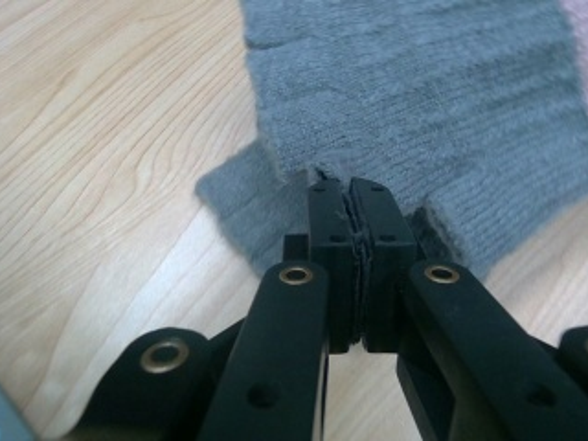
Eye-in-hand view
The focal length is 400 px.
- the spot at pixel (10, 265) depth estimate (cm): 17
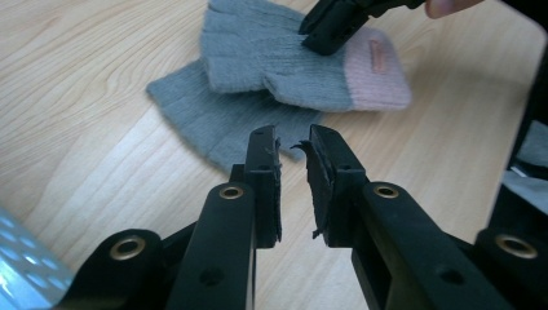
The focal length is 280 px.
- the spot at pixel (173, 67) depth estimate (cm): 21
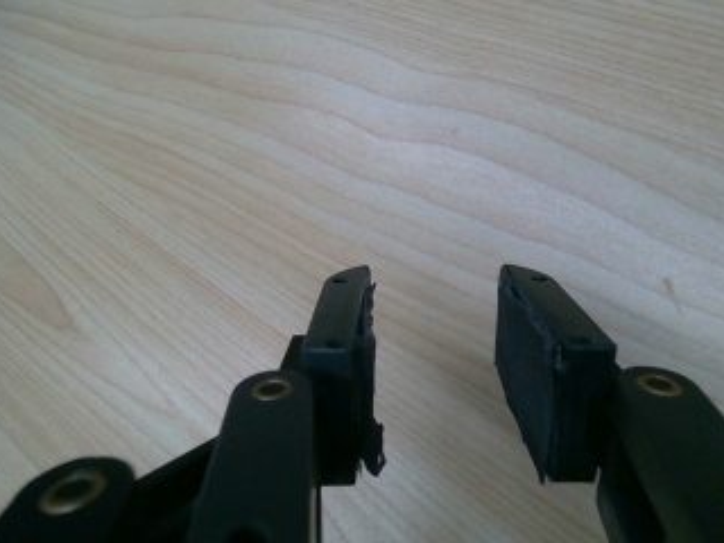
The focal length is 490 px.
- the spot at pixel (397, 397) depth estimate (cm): 13
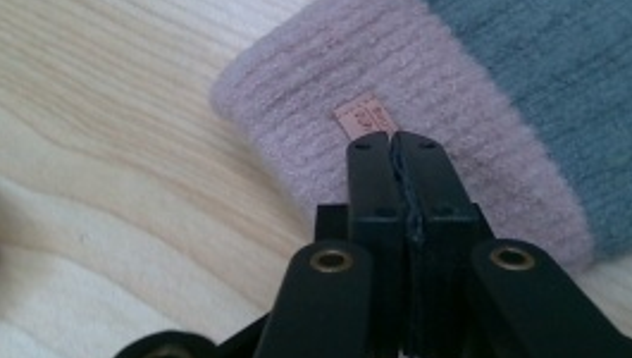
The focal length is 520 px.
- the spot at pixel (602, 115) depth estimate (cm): 10
